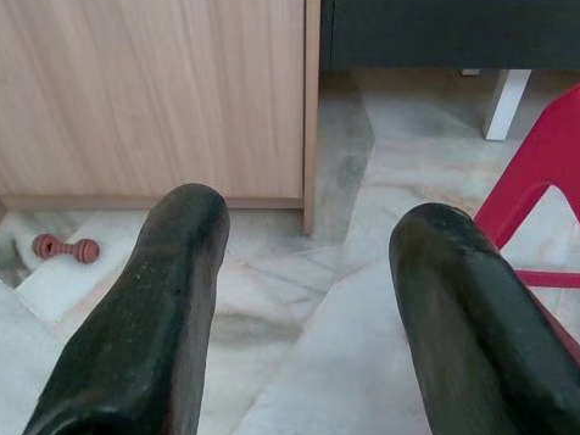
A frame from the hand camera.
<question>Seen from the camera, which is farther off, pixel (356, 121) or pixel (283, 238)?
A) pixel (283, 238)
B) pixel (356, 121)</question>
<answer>B</answer>
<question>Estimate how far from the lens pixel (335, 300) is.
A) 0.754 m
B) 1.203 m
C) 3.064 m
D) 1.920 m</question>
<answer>A</answer>
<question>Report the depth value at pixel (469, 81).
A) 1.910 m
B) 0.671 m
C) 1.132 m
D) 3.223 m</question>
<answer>C</answer>
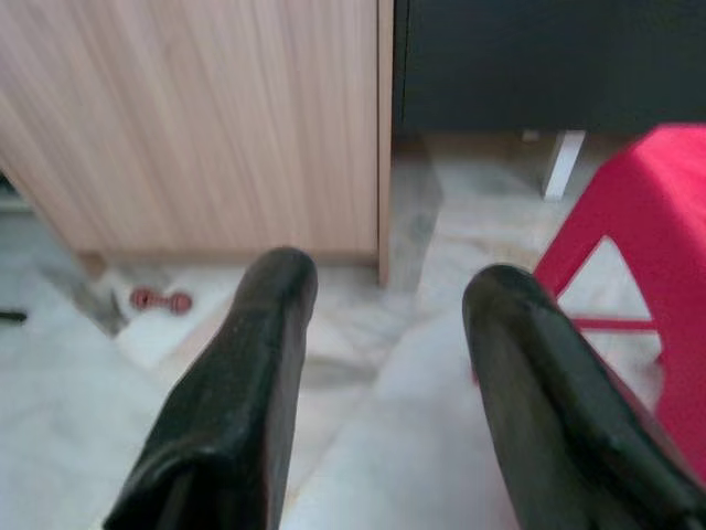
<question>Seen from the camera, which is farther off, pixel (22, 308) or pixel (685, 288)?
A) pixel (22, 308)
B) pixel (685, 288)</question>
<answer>A</answer>
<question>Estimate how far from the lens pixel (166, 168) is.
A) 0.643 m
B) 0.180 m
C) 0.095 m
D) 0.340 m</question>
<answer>A</answer>
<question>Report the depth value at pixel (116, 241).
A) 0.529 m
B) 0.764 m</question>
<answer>B</answer>
